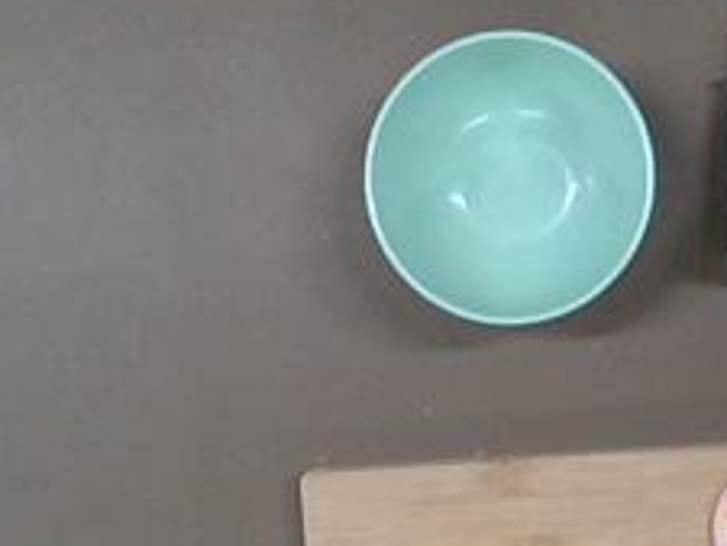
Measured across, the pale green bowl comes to 12.1 centimetres.
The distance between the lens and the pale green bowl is 55.3 centimetres.
